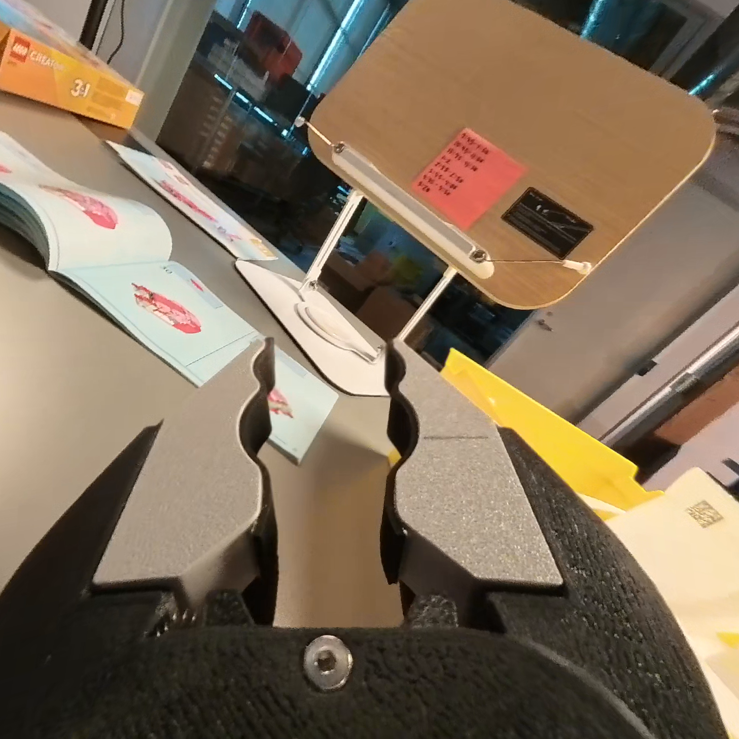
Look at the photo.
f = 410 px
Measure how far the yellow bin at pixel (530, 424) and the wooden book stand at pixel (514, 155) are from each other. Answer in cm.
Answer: 25.9
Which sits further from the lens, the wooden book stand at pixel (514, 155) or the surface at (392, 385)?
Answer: wooden book stand at pixel (514, 155)
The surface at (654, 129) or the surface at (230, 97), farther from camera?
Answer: surface at (230, 97)
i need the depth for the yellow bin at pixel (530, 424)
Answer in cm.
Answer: 34.8
